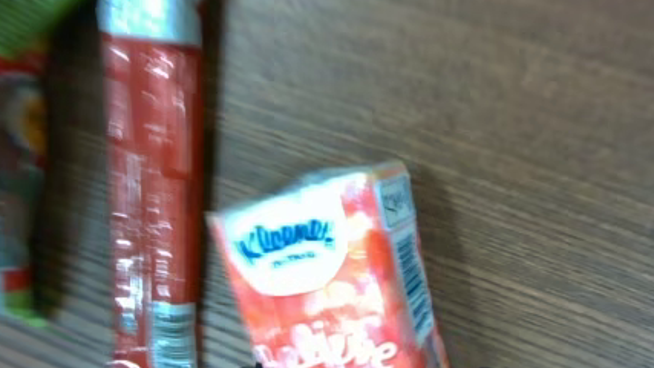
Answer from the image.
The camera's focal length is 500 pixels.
Please verify whether the lens is less than 20 centimeters from the point at (248, 235). Answer yes or no. Yes.
I need to know: is the point at (409, 354) nearer the camera than the point at (451, 215) is? Answer yes or no. Yes.
Quick one: depth of the point at (322, 190)? About 11.6 centimeters.
Tell me how far into the scene the point at (618, 54) sits, measured from the camera. About 12.4 centimeters.
how far apart the point at (428, 124) and the point at (409, 354) About 6.4 centimeters.
